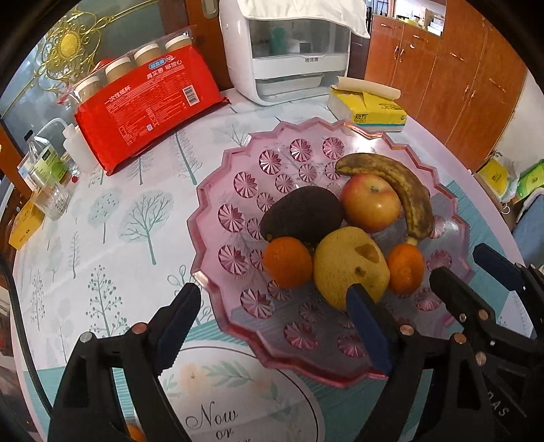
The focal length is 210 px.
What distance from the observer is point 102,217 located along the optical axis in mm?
265

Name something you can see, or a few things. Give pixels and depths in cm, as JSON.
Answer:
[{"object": "white appliance", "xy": [289, 57], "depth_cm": 28.3}, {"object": "red cup package", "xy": [146, 108], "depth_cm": 28.2}, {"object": "pear", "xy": [350, 267], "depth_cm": 14.3}, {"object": "desk", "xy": [129, 211], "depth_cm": 26.6}, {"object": "pink tray", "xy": [217, 190], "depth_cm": 19.2}, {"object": "browned banana", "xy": [413, 195], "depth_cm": 18.0}]

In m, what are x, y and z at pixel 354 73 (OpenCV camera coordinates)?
(1.125, -2.116, 2.057)

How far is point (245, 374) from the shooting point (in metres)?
0.163

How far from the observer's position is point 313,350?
12.6 centimetres

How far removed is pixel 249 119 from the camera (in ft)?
1.174

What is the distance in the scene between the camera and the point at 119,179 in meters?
0.307

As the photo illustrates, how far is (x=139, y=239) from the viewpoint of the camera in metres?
0.241

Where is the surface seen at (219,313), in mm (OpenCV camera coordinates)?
(-34, 55, 128)

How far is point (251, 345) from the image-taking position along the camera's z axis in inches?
4.66

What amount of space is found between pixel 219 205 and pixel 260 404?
0.195m

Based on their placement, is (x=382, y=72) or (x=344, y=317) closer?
(x=344, y=317)

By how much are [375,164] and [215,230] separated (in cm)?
18.1

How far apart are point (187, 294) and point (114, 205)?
0.955ft

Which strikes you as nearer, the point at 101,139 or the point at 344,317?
the point at 344,317

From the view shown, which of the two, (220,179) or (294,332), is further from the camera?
(220,179)

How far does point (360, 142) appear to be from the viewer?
233 mm
